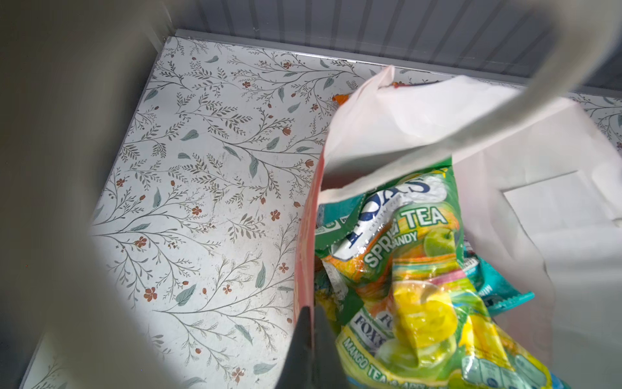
how far apart pixel column 121, row 218 and pixel column 205, row 291
In m, please. Answer in JSON.
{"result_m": 0.177}
What's the distance to pixel column 121, row 218 from the camera position (m)? Answer in JSON.
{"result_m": 0.347}
Estimate depth: pixel column 80, row 14. In m, please. Answer in JSON.
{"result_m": 0.343}
